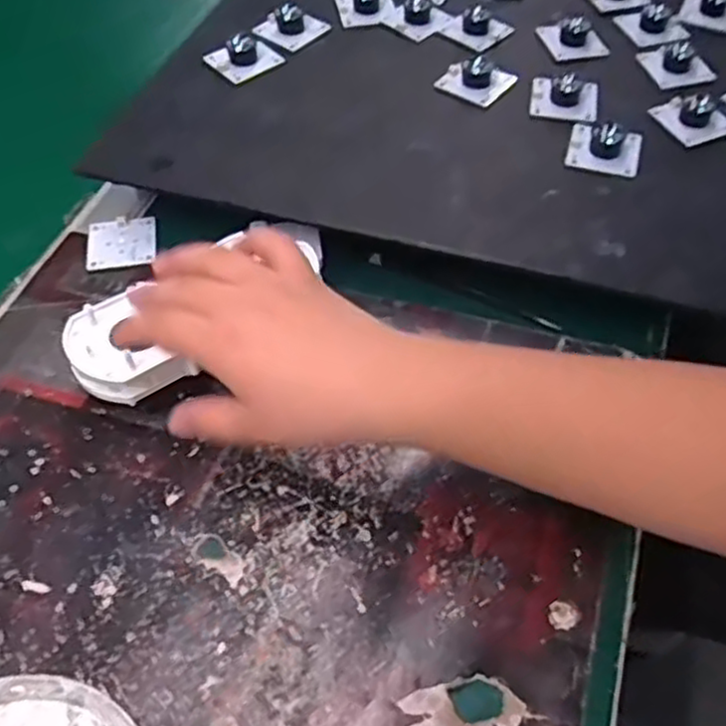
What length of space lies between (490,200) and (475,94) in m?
0.10

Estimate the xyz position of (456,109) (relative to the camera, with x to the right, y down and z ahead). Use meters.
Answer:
(0.065, -0.174, 0.510)

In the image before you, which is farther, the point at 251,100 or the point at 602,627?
the point at 251,100

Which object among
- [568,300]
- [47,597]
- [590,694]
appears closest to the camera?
[590,694]

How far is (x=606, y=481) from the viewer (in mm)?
319

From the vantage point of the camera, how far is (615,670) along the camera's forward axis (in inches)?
12.63

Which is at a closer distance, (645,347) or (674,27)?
(645,347)

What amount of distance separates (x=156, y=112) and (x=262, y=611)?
0.34 meters

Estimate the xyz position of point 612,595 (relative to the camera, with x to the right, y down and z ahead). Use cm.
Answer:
(11.7, 10.9, 33.8)

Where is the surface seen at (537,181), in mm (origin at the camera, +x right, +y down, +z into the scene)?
(111, -115, 467)

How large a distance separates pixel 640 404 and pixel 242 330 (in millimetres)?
174

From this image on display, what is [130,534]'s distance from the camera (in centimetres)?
37.1

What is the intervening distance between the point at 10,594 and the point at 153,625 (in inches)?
2.80

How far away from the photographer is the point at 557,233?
0.44m

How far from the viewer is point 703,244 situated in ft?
1.37

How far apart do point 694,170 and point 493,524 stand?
27.4cm

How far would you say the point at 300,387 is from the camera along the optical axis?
0.31 meters

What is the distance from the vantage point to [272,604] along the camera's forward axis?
0.34 m

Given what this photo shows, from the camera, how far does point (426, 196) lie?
0.46 metres

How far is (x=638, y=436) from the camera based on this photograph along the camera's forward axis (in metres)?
0.31

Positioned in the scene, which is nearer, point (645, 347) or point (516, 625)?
point (516, 625)

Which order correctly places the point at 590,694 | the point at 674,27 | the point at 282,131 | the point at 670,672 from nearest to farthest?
the point at 590,694
the point at 282,131
the point at 674,27
the point at 670,672

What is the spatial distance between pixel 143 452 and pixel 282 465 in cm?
7.5
